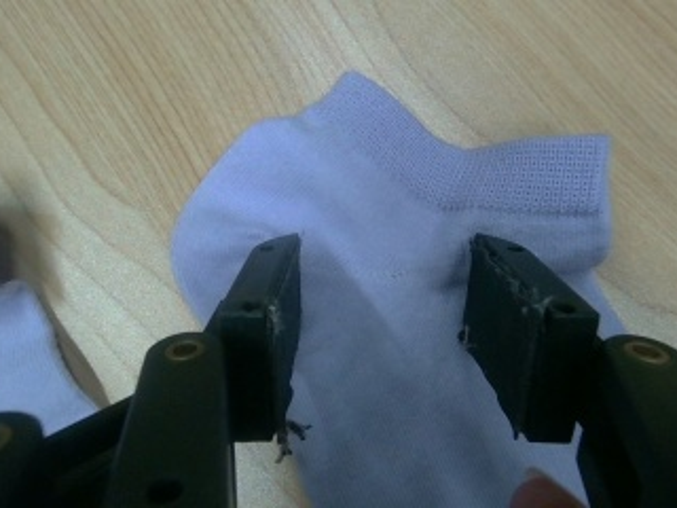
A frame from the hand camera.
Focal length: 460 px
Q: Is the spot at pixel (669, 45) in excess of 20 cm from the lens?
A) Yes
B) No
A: B)
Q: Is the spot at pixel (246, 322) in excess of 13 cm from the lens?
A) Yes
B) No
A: B)
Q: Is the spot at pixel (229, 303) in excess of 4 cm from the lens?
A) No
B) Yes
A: B)
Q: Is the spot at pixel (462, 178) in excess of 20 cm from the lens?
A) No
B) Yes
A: A)
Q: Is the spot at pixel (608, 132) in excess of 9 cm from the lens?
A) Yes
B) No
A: A)
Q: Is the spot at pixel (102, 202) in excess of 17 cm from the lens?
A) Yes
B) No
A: B)
